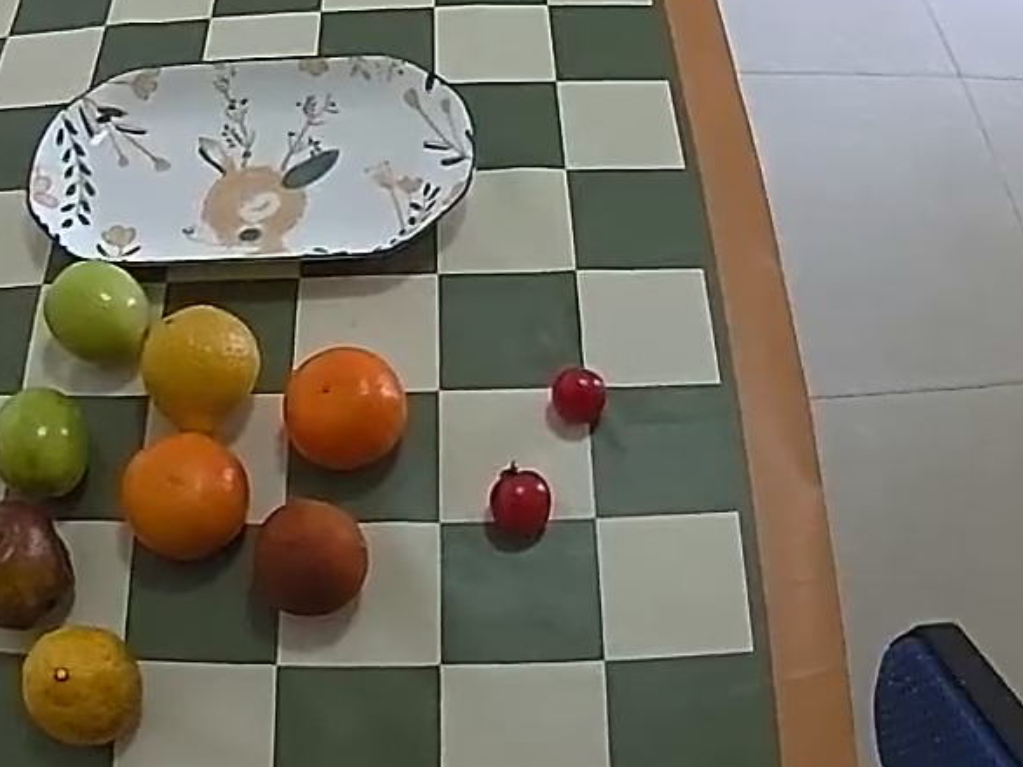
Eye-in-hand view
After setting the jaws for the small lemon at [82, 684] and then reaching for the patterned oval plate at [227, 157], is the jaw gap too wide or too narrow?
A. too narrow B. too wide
A

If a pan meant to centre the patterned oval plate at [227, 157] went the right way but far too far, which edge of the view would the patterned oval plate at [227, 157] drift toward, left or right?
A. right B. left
A

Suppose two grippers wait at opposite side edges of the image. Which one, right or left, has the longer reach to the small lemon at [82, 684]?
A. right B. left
A

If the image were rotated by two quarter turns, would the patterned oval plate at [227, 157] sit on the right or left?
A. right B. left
A

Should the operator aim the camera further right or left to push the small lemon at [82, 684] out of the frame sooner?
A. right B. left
A

